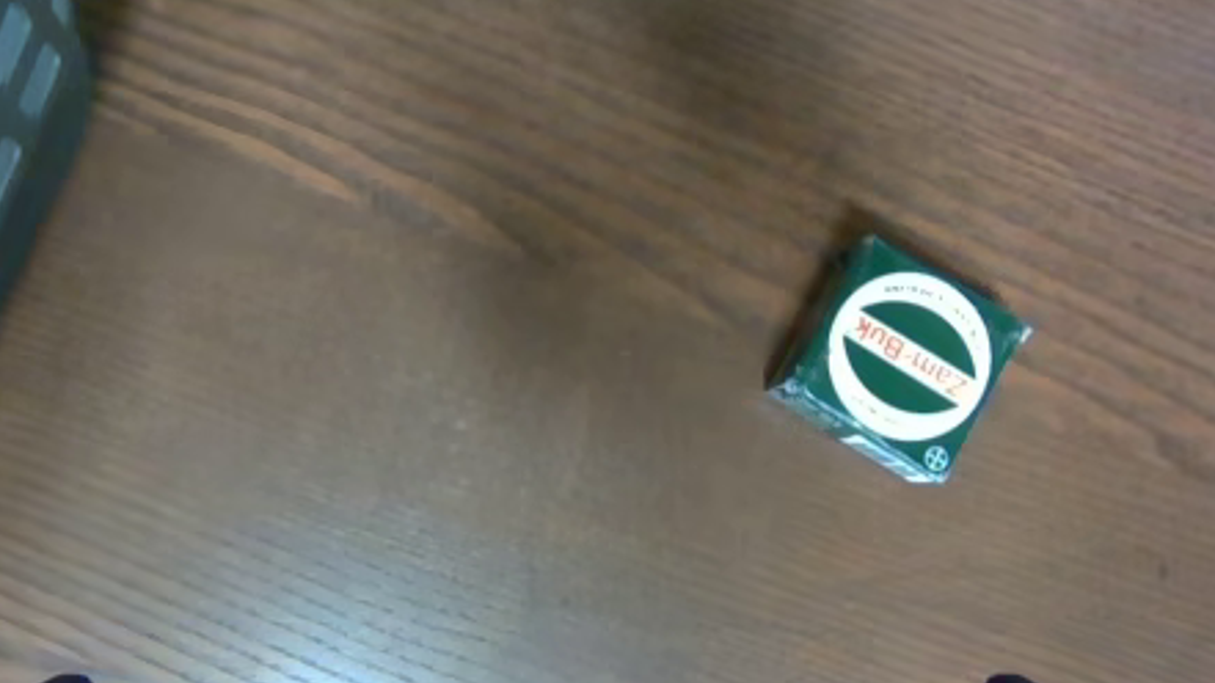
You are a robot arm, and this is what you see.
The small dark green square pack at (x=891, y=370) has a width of 6 centimetres.
